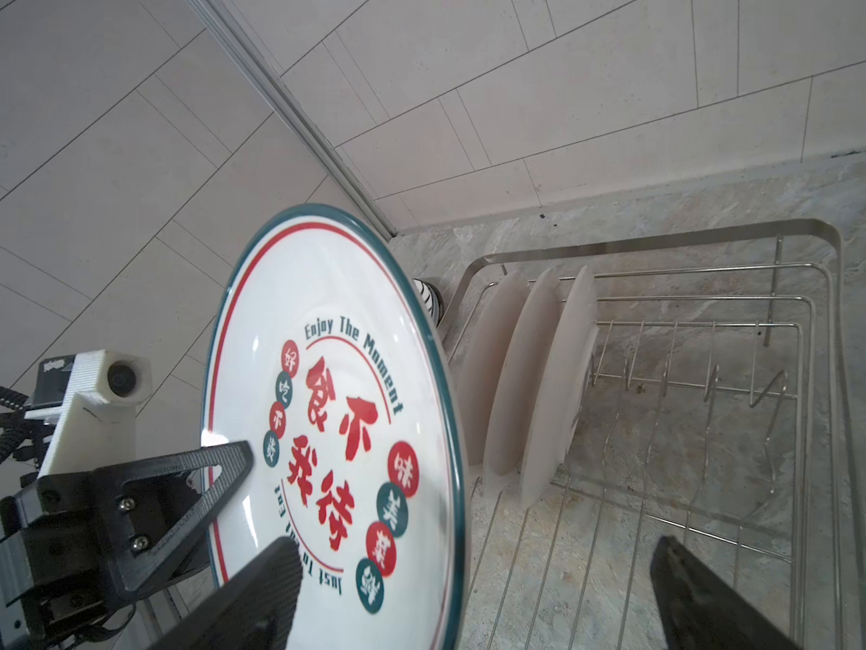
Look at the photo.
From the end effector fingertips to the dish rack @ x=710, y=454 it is twenty-nine centimetres.
